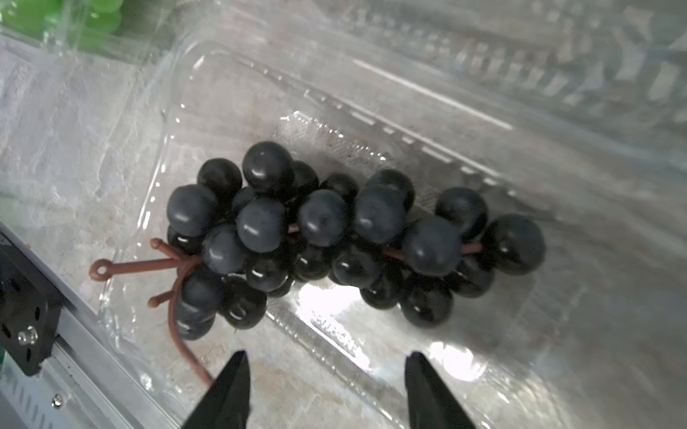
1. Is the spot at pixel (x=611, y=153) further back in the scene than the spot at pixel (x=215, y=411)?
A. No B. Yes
B
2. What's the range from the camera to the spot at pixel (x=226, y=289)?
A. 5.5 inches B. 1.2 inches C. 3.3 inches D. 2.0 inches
A
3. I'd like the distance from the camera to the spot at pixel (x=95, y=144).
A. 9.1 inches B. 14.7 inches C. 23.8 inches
A
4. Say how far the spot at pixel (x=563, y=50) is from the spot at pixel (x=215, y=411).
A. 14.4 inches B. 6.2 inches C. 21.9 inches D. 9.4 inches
B
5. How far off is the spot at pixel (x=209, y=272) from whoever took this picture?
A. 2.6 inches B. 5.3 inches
B
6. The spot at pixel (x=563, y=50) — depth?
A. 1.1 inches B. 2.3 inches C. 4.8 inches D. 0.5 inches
C
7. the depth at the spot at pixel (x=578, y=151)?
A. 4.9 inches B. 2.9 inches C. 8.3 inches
A
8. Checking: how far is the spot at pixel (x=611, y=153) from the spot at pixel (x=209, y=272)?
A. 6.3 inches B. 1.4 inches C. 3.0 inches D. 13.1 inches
A
